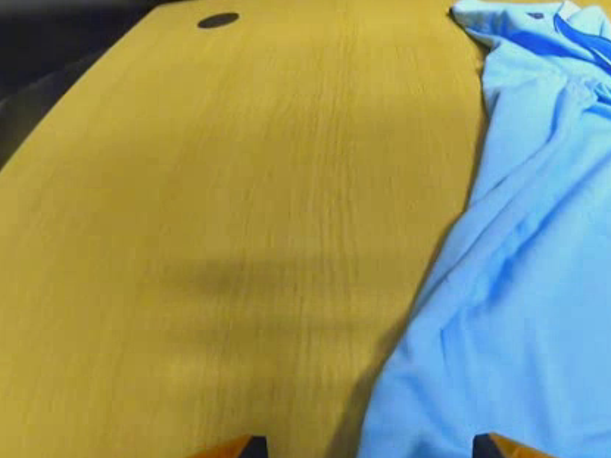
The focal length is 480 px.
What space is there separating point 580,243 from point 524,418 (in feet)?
0.341

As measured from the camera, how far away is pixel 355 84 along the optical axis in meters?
0.351

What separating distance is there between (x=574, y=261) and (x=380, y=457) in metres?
0.137

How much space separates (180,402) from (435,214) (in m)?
0.164

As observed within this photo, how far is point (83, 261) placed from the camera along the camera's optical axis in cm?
25.0

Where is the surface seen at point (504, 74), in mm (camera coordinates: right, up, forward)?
(152, 140, 328)

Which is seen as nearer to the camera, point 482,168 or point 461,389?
point 461,389

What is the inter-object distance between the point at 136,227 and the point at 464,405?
0.205 meters

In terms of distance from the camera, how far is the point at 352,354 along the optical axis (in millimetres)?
191

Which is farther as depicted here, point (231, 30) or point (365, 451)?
point (231, 30)

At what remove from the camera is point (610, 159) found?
235 millimetres

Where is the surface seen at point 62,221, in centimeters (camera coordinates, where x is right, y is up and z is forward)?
(-15.8, 0.6, 27.7)

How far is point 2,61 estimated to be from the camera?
546mm

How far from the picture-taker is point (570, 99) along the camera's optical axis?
276 mm

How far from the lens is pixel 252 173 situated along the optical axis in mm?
286

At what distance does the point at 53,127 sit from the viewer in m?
0.371

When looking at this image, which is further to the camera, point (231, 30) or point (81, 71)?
point (81, 71)

